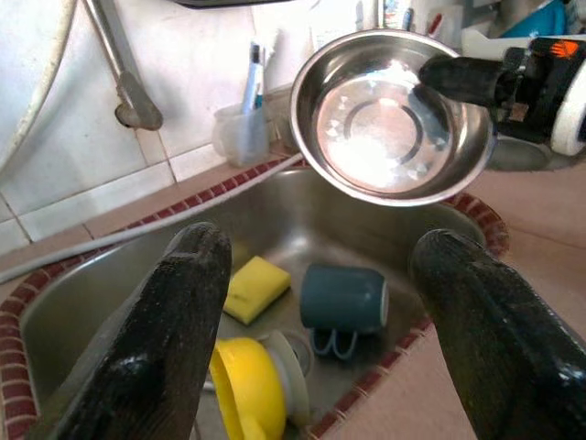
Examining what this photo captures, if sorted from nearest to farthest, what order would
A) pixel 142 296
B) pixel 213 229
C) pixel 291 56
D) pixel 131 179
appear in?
pixel 142 296, pixel 213 229, pixel 131 179, pixel 291 56

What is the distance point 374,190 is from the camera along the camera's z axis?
0.877 feet

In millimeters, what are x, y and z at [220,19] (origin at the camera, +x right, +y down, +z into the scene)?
(-104, -269, 500)

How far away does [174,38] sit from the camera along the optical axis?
468 millimetres

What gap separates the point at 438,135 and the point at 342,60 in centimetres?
9.3

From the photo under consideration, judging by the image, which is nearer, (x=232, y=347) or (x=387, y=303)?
(x=232, y=347)

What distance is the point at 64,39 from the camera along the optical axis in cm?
34.4

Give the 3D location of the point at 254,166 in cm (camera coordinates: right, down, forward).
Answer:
(-6.2, -7.4, 53.7)

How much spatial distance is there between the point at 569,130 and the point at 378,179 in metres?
0.116

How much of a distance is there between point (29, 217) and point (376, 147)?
396mm

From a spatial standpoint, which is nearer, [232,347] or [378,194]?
[378,194]

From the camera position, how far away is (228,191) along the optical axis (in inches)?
19.44

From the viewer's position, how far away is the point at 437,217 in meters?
0.408

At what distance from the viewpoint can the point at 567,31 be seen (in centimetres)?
74.0

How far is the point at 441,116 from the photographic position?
11.11 inches

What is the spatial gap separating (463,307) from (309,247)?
0.493 meters

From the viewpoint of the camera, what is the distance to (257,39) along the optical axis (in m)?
0.546

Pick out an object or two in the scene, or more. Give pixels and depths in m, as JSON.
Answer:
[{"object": "dark teal mug", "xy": [343, 298], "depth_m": 0.415}]
